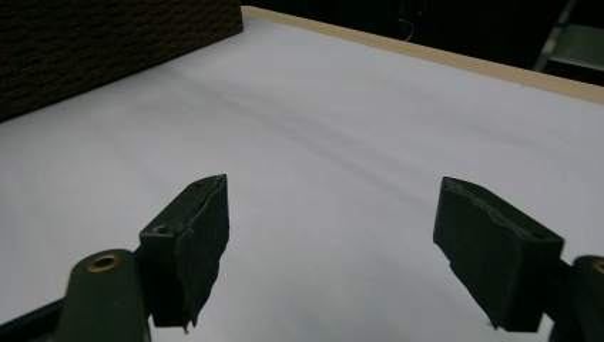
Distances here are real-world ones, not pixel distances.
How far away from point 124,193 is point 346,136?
0.200 m

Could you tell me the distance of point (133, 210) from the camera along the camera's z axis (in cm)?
24.0

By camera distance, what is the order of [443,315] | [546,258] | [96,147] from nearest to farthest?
[546,258] < [443,315] < [96,147]

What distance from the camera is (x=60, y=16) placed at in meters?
0.332

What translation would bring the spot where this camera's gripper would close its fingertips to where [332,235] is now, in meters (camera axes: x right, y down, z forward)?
(0.013, 0.038, 0.100)

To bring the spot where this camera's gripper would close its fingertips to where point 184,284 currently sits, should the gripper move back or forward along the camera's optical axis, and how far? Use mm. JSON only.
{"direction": "back", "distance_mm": 43}

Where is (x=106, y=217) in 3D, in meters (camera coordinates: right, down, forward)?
(-0.150, 0.036, 0.236)

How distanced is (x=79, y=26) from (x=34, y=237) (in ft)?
0.820

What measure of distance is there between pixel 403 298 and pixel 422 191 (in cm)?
8.9

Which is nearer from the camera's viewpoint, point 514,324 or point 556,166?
point 514,324

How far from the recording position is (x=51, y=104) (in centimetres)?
36.6

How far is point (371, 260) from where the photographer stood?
19.7cm

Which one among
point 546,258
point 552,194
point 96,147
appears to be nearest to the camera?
point 546,258

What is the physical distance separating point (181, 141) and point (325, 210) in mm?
163

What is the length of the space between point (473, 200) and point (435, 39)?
68.14 inches

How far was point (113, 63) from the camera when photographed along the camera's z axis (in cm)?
38.9

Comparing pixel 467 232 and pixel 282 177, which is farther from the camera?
pixel 282 177

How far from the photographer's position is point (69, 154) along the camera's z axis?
297 millimetres

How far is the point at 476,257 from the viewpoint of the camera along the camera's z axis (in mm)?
82

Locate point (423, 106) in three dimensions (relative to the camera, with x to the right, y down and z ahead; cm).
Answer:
(12.8, -6.8, 32.4)

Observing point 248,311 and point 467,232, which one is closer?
point 467,232

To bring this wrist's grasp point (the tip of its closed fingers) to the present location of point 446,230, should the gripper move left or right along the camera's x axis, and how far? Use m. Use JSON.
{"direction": "right", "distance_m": 0.036}

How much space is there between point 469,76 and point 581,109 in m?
0.112

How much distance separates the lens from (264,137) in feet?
0.981

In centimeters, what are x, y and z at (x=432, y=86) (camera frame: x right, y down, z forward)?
(15.0, -9.7, 35.4)

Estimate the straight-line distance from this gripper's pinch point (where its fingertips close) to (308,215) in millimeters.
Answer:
117

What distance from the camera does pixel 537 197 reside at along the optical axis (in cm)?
22.7
